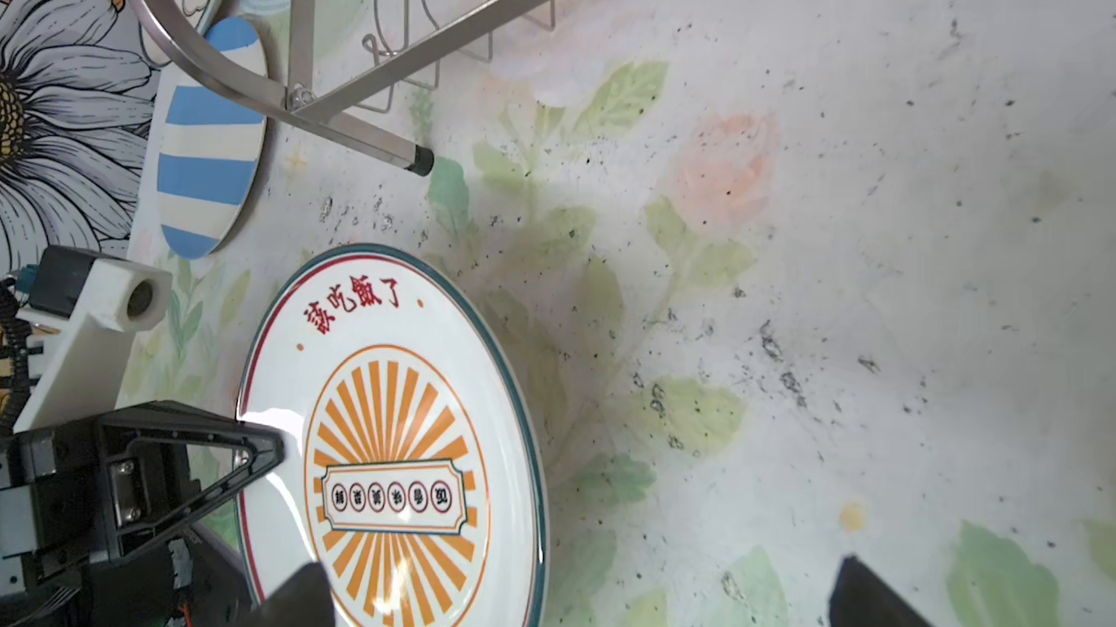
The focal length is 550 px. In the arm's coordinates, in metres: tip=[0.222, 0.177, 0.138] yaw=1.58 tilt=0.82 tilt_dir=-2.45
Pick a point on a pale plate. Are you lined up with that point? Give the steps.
Pale plate: pixel (380, 378)
Going straight down, the gripper lands at: (783, 467)
Offset right in the image: about -0.168 m
Offset up in the image: about 0.028 m
Image right, in the arm's axes = (cos(yaw), sin(yaw)) = (cos(1.58), sin(1.58)) = (-0.009, 1.000)
Image up, in the arm's axes = (-sin(yaw), cos(yaw)) = (-1.000, -0.009)
Move = offset right * image right + offset up * image up = -0.168 * (-0.009, 1.000) + 0.028 * (-1.000, -0.009) = (-0.026, -0.168) m
Target = tip + move = (0.222, 0.177) + (-0.026, -0.168) = (0.196, 0.009) m
Length of the move = sqrt((-0.026)^2 + (-0.168)^2) = 0.170 m
Lined up (within 0.02 m)? 0.170 >= 0.02, so no
